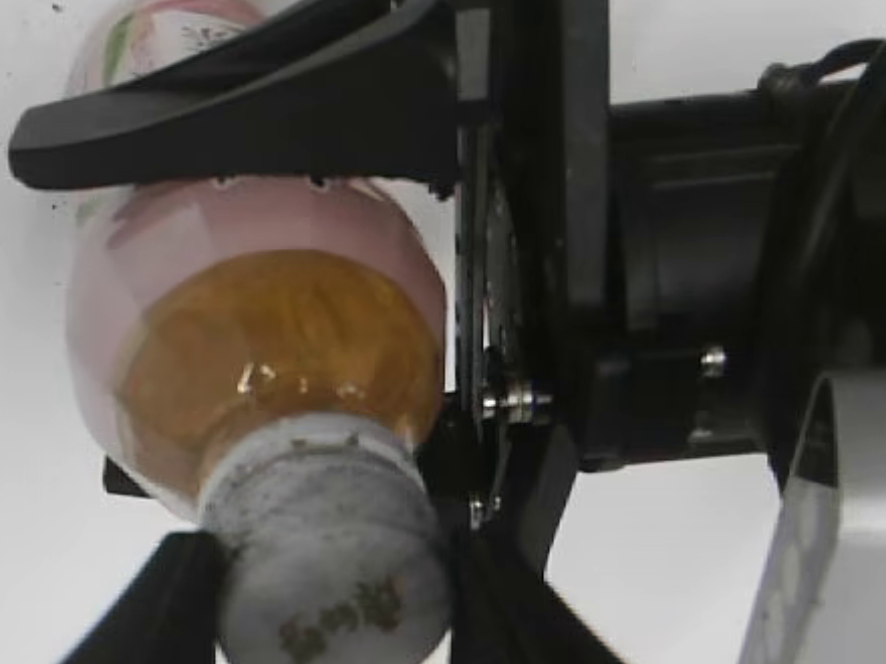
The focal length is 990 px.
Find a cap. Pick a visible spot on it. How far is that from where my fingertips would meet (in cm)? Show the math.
Where the fingertips would meet: at (337, 612), depth: about 12.1 cm
Cap: at (327, 582), depth: about 10.9 cm
Ahead = object depth - fingertip depth = 10.9 - 12.1 = -1.2 cm
Right of the fingertips: about -0.1 cm
Down from the fingertips: about -0.6 cm
Straight-line distance = sqrt(ahead^2 + right^2 + down^2) = sqrt((-1.2)^2 + (-0.1)^2 + (-0.6)^2) = 1.3 cm
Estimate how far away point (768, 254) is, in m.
0.150
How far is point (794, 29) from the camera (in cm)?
32.9
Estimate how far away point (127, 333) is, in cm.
14.8
